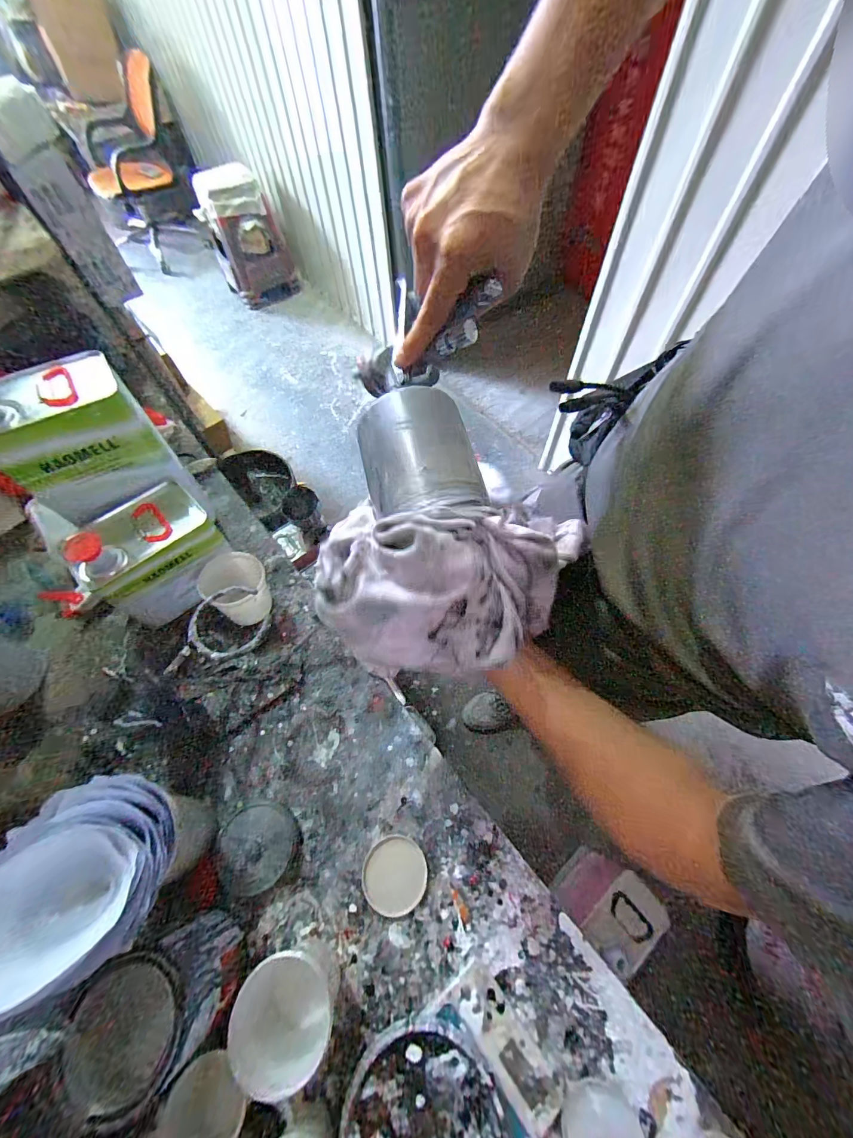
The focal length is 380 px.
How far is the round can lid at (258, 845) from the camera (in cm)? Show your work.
Edges: (257, 802), (257, 897)
Actual size ≈ 12.1 cm
Size in pixels = 897 - 802 = 95 px
Depth = focal length * actual size / size in pixels = 380 * 12.1 / 95 = 48.4 cm
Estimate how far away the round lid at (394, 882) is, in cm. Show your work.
Edges: (395, 834), (395, 920)
Actual size ≈ 10.9 cm
Size in pixels = 920 - 834 = 86 px
Depth = focal length * actual size / size in pixels = 380 * 10.9 / 86 = 48.2 cm
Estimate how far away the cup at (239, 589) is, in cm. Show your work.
Edges: (235, 551), (236, 625)
Actual size ≈ 12.3 cm
Size in pixels = sqrt((236 - 235)^2 + (625 - 551)^2) = 74 px
Depth = focal length * actual size / size in pixels = 380 * 12.3 / 74 = 63.2 cm
